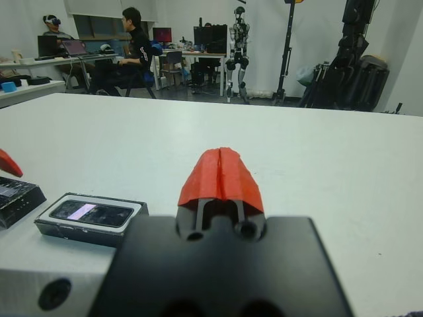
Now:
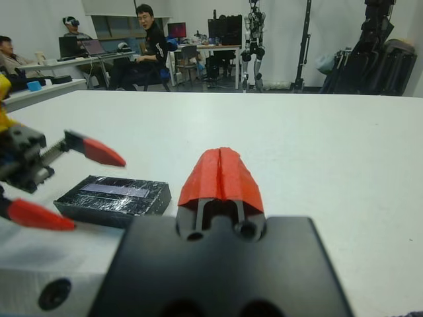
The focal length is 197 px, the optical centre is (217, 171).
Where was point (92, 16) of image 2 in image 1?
[75, 16]
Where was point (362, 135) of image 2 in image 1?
[339, 150]
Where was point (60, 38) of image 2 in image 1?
[39, 37]
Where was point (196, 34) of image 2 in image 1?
[182, 40]
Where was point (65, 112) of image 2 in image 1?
[42, 116]
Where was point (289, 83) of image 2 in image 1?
[272, 93]
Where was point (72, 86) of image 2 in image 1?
[50, 88]
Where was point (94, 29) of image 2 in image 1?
[75, 29]
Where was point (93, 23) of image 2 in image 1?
[75, 23]
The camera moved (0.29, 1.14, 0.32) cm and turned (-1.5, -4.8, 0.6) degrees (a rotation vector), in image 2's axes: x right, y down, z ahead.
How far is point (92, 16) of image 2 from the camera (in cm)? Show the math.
Same point in image 1: (75, 16)
Lens distortion: too large to triangulate
Estimated depth ≈ 312.7 cm
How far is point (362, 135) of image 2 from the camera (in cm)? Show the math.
Same point in image 1: (339, 150)
Lens distortion: small
Corrected for the turn = (339, 150) rotated by (1.5, 4.8, -0.6) degrees = (363, 142)
Shift in y = 142 - 135 = 7 px, too small to triangulate
Estimated depth ≈ 35.9 cm
